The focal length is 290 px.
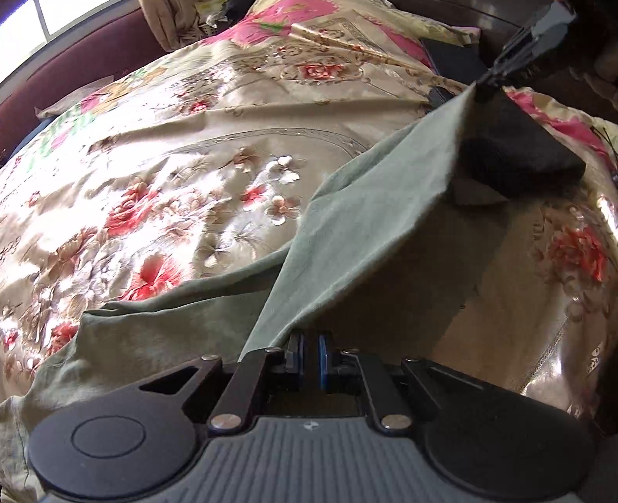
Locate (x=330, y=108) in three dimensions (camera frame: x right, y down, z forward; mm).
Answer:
(33, -226, 415)

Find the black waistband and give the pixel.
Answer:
(514,150)

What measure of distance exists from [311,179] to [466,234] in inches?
7.02

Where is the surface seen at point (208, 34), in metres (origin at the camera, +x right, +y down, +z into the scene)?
(-0.667, -1.458, 1.440)

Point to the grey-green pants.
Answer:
[367, 215]

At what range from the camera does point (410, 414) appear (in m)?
0.059

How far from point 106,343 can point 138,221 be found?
0.185m

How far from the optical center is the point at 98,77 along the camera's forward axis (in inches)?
48.90

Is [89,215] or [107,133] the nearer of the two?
[89,215]

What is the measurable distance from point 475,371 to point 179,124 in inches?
21.47

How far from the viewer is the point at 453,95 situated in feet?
1.120

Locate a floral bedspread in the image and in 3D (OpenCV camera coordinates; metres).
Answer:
(160, 185), at (-0.202, -0.093, 0.352)

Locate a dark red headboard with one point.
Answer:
[75,61]

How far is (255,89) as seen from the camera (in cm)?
50.4

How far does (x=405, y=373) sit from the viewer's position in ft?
0.279

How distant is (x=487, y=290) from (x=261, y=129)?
36.9 centimetres

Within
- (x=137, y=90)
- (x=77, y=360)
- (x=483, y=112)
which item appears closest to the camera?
(x=77, y=360)

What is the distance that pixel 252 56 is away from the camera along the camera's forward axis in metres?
0.593

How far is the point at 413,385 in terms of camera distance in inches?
3.08

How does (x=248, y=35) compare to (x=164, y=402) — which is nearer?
(x=164, y=402)

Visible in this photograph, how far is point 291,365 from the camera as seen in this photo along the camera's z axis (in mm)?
97
